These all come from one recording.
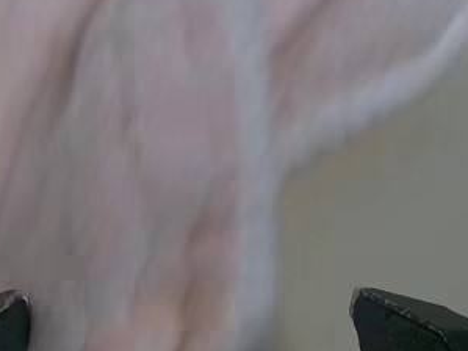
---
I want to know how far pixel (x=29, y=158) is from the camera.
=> About 112 millimeters.
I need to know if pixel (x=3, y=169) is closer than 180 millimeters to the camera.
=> Yes.
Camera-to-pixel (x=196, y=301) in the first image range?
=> About 110 millimeters.
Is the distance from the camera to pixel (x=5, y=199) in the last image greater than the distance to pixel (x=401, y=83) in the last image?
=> No.
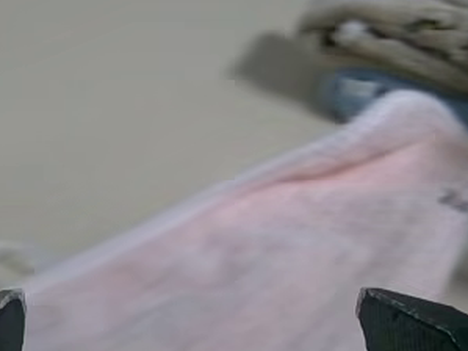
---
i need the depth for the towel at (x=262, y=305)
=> About 238 millimeters.
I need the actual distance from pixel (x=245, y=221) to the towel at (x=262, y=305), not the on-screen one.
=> About 54 millimeters.
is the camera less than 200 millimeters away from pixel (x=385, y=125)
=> No.
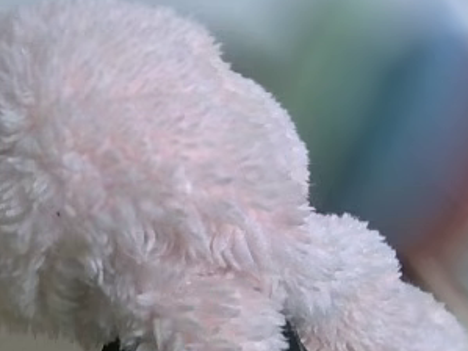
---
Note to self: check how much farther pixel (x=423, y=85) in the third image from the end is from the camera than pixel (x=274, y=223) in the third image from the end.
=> About 33 millimeters.
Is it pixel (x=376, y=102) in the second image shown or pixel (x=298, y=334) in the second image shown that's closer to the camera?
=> Pixel (x=298, y=334) in the second image shown.
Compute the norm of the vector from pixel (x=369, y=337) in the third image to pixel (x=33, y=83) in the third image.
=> About 70 millimeters.
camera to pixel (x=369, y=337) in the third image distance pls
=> About 109 millimeters.
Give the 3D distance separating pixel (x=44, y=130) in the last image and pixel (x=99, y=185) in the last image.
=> About 11 millimeters.
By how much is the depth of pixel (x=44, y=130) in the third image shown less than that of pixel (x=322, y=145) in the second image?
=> 266 millimeters.
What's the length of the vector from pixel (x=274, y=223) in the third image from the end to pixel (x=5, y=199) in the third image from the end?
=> About 52 millimeters.
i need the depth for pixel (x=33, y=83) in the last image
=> About 85 millimeters.
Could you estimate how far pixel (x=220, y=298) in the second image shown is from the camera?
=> About 235 millimeters.
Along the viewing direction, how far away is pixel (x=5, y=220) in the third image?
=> About 80 millimeters.
